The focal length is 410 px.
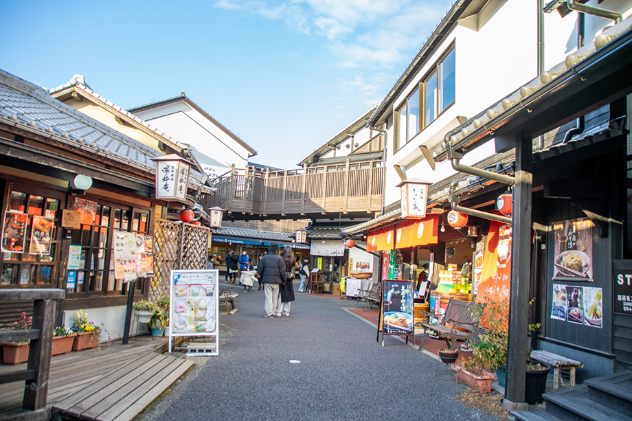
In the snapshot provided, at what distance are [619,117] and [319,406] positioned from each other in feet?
16.7

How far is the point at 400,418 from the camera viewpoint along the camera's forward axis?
4.51 meters

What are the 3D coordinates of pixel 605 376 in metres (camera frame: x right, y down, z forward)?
(2.99, 1.71, 4.23)

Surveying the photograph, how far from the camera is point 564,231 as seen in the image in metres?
6.17

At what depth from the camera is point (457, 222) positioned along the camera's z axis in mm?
7789

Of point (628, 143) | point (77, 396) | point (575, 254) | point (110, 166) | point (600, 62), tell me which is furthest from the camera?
point (110, 166)

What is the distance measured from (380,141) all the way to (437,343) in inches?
554

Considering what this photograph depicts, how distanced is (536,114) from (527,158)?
2.40ft

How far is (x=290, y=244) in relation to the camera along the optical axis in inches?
1361

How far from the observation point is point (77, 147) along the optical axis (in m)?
5.97

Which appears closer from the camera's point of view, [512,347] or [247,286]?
[512,347]

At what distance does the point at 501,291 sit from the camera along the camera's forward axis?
723cm

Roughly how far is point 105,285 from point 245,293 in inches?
507

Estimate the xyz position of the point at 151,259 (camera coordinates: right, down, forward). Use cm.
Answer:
(-316, 94, 787)

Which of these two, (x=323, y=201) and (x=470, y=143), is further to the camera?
(x=323, y=201)

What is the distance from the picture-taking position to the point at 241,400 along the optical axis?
4871 millimetres

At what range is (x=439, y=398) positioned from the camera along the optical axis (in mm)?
5203

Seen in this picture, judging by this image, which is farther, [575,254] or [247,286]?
[247,286]

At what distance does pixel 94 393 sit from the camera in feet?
14.4

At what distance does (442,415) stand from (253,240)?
2975 centimetres

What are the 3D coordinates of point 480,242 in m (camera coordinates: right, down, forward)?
(3.56, 0.70, 8.88)

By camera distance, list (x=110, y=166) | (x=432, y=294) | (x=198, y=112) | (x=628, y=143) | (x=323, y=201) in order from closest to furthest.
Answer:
(x=628, y=143)
(x=110, y=166)
(x=432, y=294)
(x=323, y=201)
(x=198, y=112)

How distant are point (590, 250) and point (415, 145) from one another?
795 centimetres
